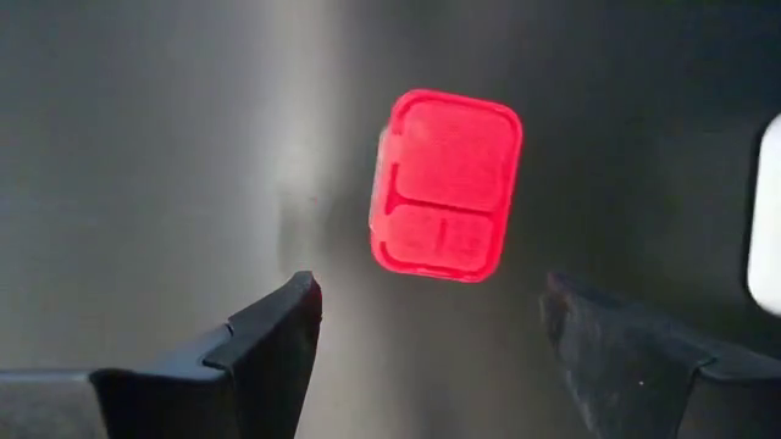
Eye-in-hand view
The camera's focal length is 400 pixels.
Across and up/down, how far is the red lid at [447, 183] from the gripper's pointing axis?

Shift 0.008 m to the right and 0.023 m up.

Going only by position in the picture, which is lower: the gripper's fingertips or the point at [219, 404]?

The point at [219, 404] is lower in the picture.

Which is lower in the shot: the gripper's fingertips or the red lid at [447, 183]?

In the shot, the gripper's fingertips appear lower than the red lid at [447, 183].

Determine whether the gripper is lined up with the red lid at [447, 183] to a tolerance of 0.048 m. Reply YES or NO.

YES.

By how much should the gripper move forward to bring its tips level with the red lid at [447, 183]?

The red lid at [447, 183]: 0.033 m.

